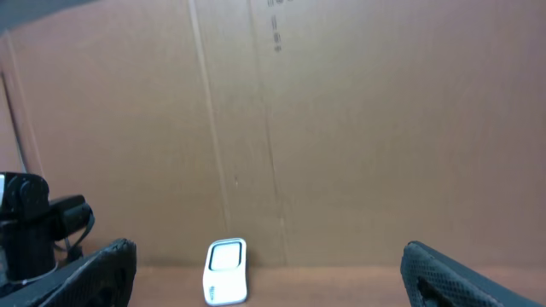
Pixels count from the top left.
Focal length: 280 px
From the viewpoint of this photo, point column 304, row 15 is 23.0 in away.
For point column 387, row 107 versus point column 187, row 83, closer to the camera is point column 387, row 107.
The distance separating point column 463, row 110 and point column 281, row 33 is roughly 15.7 in.
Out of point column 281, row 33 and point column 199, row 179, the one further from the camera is point column 199, row 179.
